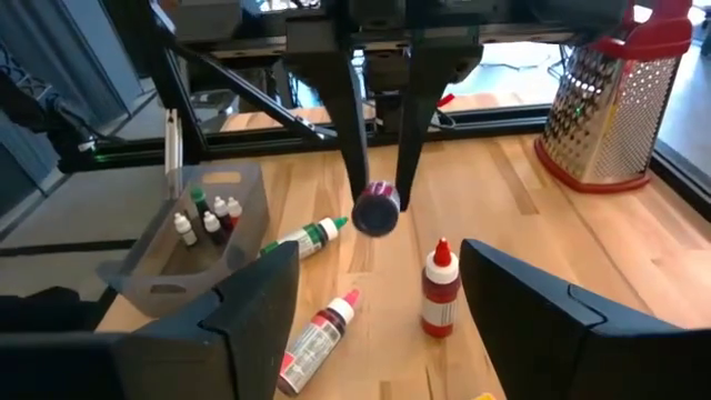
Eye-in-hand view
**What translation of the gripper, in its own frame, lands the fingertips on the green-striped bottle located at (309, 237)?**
6.5cm left, 14.7cm down and 30.2cm forward

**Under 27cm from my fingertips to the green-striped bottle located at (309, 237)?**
no

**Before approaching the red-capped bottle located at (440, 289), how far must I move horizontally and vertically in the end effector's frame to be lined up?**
6.4cm right and 12.8cm down

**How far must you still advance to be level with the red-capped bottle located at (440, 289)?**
16.7cm

